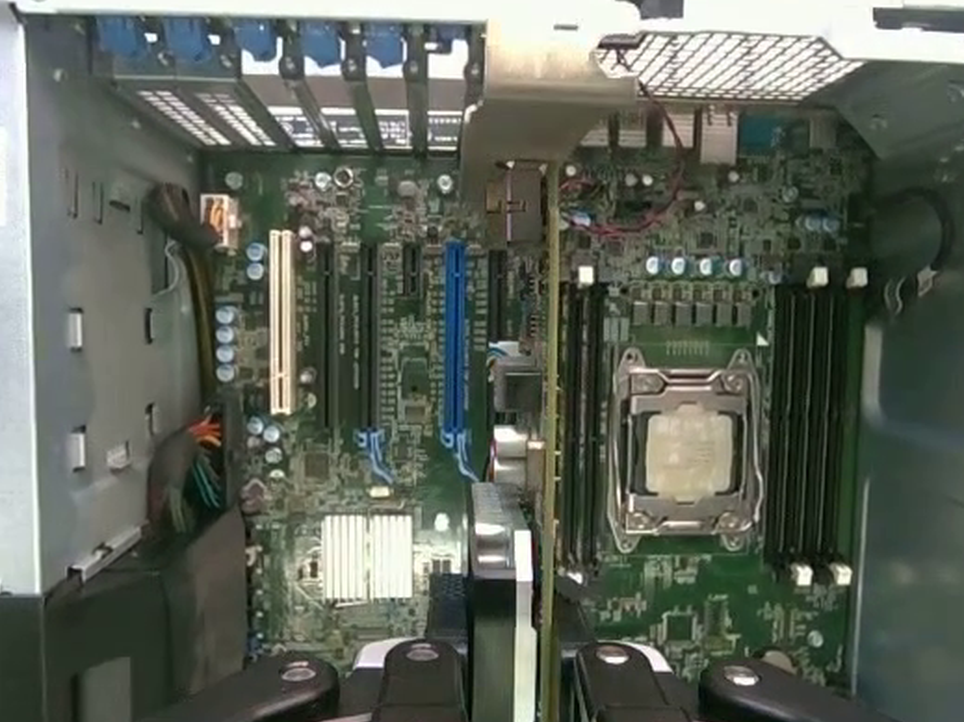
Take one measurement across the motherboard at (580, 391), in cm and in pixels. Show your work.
Physical span ~ 31.6 cm
Edges: (217, 378), (856, 401)
Span in the image = sqrt((856 - 217)**2 + (401 - 378)**2) = 639 px
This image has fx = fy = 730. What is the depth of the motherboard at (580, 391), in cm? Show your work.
Depth = focal length * physical span / span in the image = 730 * 31.6 / 639 = 36.1 cm
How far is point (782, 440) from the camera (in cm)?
36.7
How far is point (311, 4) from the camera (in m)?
0.198
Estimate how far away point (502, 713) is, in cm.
12.3
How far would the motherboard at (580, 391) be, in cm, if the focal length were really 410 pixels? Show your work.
Depth = focal length * physical span / span in the image = 410 * 31.6 / 639 = 20.3 cm
